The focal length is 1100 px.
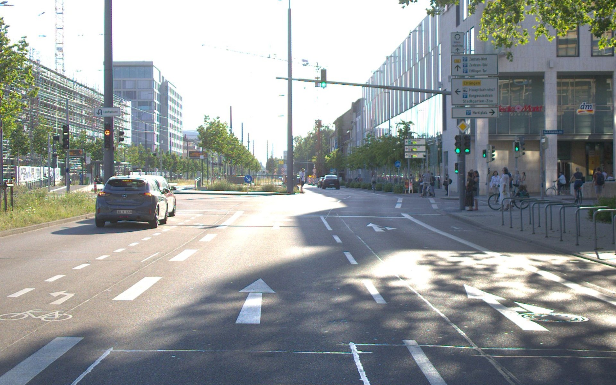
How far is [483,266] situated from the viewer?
787 inches

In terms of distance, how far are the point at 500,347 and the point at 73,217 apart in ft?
81.3

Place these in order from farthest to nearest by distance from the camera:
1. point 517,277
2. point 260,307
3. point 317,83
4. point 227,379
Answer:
point 317,83 → point 517,277 → point 260,307 → point 227,379

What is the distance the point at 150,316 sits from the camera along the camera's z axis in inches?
472

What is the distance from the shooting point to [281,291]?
14690 mm

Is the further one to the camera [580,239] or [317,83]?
[317,83]

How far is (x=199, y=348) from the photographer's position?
976 centimetres

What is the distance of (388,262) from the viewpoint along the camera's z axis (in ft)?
66.6

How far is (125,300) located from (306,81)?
3507 centimetres

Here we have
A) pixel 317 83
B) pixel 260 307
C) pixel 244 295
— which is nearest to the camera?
pixel 260 307

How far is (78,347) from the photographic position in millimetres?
9827

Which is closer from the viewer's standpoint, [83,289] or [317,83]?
[83,289]

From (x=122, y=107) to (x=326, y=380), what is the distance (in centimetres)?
4028

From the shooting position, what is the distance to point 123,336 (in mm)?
10547

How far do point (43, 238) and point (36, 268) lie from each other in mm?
8256

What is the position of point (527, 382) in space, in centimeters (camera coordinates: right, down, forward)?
(172, 150, 856)

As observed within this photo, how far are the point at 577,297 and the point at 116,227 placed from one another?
17825 mm

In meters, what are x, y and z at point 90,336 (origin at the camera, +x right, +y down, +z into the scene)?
(-2.04, 1.40, 10.45)

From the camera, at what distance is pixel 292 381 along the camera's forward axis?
8.29 m

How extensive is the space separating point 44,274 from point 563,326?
8173mm

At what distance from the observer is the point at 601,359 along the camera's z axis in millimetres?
9751

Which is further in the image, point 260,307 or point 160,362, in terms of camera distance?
point 260,307

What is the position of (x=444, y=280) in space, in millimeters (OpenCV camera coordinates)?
(2153, 1419, 17082)
